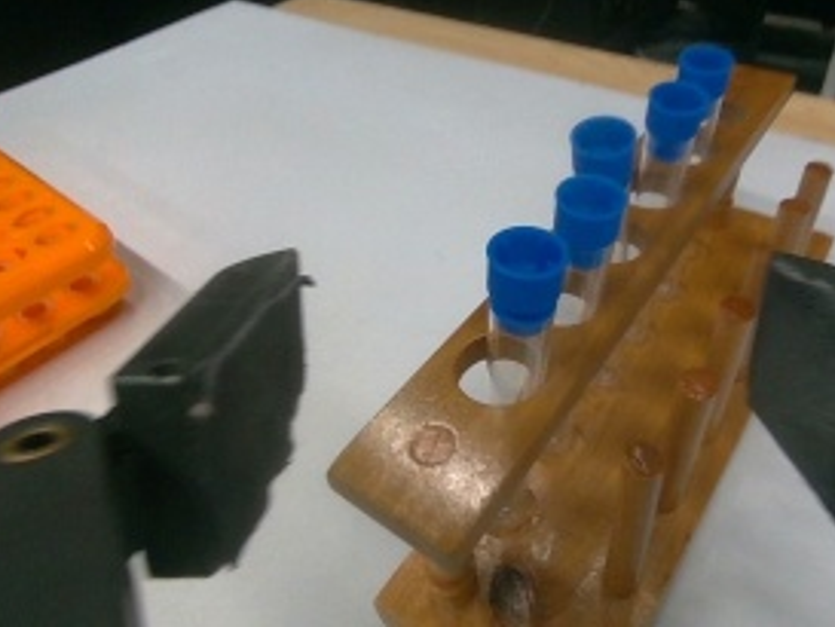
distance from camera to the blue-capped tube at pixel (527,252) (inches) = 5.4
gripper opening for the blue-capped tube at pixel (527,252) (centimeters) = 1.3
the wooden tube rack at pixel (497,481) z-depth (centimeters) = 13.9
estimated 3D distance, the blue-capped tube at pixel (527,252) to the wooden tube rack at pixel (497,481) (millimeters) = 49
